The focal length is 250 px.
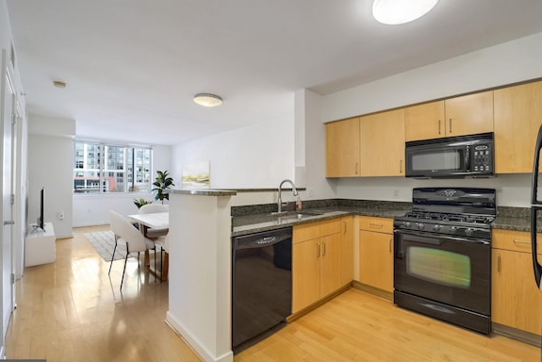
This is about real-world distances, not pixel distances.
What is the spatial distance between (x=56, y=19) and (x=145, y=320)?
258cm

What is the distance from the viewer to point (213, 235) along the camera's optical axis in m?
1.73

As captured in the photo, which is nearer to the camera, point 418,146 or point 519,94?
point 519,94

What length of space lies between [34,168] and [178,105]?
3645 millimetres

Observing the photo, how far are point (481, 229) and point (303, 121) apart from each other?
2190mm

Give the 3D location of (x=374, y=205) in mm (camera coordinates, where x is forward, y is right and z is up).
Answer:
(3310, 1390, -319)

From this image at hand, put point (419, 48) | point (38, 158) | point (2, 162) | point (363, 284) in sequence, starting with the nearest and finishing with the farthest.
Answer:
point (2, 162) → point (419, 48) → point (363, 284) → point (38, 158)

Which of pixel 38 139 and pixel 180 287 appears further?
pixel 38 139

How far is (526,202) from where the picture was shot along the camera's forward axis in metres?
2.27

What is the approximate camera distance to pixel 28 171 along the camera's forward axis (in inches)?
208

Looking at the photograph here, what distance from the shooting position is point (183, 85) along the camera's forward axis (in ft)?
10.9

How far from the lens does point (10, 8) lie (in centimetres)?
191

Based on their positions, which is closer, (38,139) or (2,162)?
(2,162)

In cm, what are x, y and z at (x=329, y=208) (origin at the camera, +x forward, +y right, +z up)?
(337, 79, -37)

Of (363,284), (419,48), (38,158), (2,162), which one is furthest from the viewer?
(38,158)

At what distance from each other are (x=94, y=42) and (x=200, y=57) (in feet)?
2.96

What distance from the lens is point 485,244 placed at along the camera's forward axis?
6.58 feet

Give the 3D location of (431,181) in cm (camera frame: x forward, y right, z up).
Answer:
(281, 184, 0)

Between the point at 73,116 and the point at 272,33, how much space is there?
4778mm

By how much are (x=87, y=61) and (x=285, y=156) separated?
3108 millimetres

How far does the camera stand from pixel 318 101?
11.5 feet

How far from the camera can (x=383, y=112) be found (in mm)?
2956

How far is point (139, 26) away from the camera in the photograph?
2.09 m
